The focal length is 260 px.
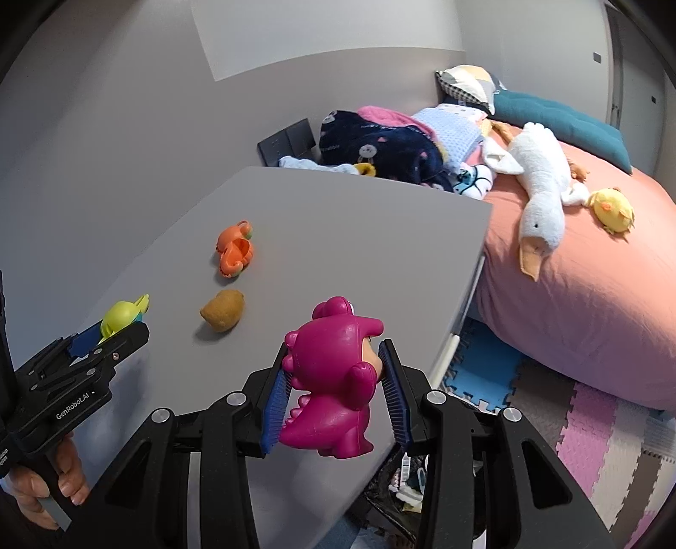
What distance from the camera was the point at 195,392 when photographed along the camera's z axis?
0.193 m

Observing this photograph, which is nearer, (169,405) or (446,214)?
(169,405)

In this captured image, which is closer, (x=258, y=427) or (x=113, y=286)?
(x=258, y=427)

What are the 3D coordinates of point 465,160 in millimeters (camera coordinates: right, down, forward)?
(415, -376, 722)

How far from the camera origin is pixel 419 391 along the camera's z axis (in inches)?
3.18

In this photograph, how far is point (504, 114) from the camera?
1159 millimetres

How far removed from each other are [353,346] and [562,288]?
0.738m

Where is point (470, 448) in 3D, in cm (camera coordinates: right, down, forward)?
(3.5, 4.5, 5.0)

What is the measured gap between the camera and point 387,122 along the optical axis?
557 millimetres

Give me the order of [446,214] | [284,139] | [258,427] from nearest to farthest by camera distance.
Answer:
[258,427] < [446,214] < [284,139]

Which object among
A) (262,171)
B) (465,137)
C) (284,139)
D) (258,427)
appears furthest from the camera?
(465,137)

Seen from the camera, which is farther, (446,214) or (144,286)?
(144,286)

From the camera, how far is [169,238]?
398 millimetres

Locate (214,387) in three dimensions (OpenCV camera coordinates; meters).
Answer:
(-0.109, 0.098, 0.195)

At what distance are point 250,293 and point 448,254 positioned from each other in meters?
0.206

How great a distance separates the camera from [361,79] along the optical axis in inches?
27.78

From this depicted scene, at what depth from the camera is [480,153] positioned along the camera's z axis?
762mm

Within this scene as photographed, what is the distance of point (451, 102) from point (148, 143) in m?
1.737

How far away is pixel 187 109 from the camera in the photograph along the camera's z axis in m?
0.359

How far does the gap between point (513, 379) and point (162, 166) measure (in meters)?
1.197

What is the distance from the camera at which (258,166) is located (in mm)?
553

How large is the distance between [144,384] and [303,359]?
0.237 meters

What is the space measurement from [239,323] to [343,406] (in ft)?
0.569
